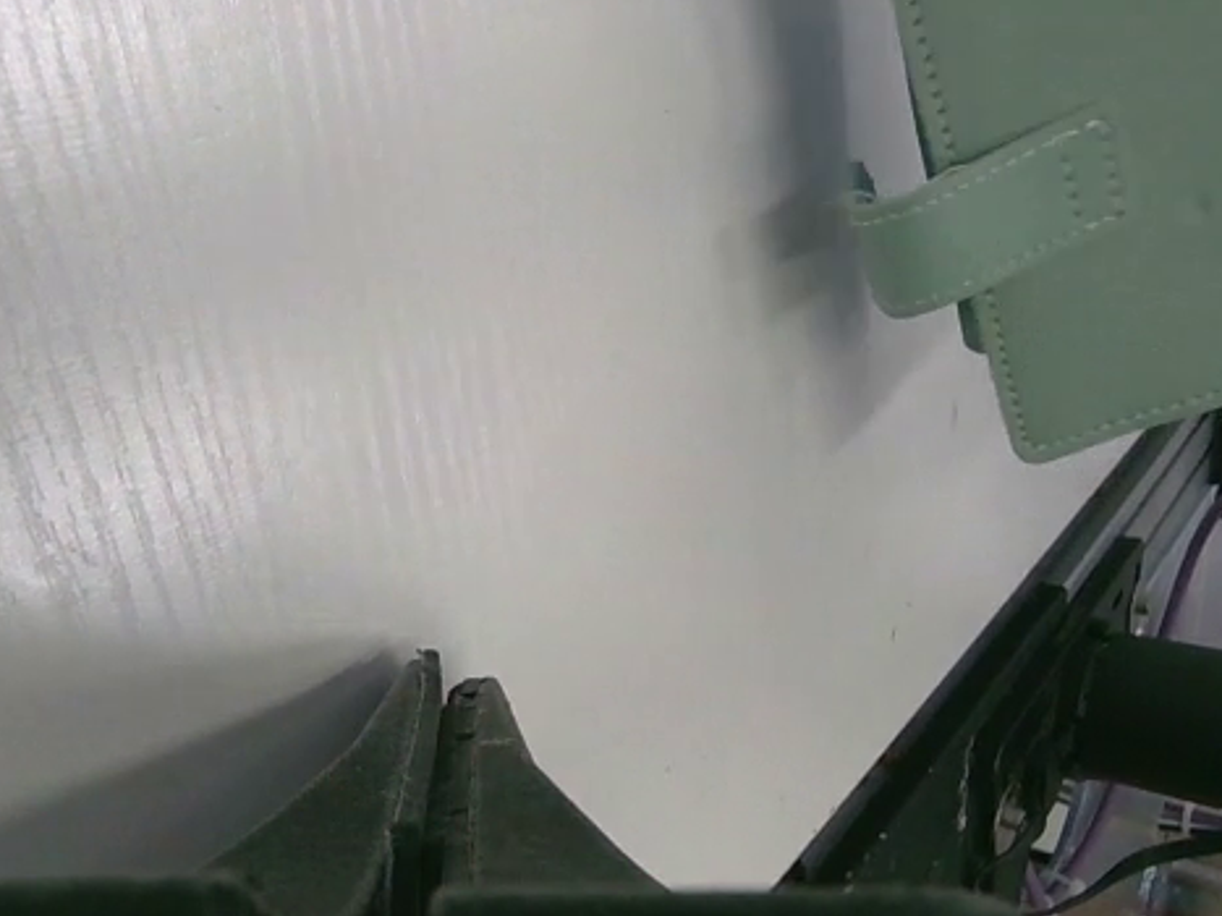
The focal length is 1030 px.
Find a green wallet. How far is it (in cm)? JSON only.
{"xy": [1121, 90], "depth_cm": 16.6}
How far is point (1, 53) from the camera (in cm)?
9.7
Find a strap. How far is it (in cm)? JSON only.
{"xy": [1000, 213], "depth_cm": 17.2}
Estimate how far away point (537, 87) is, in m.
0.150
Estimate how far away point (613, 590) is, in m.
0.184
